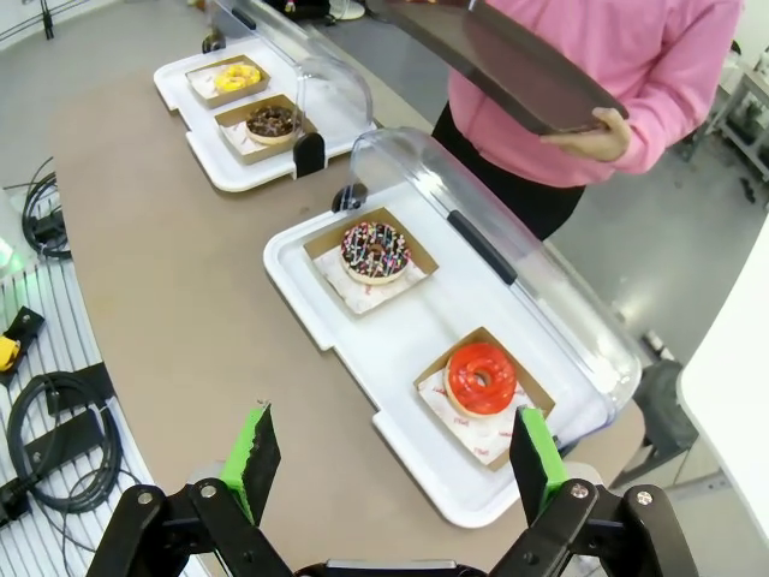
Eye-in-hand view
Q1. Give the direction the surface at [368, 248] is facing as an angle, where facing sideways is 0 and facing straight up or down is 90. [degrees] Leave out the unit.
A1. 86

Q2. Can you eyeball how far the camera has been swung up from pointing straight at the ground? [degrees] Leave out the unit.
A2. 34

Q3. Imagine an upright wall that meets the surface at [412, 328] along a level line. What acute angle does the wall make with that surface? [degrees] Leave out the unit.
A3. 89

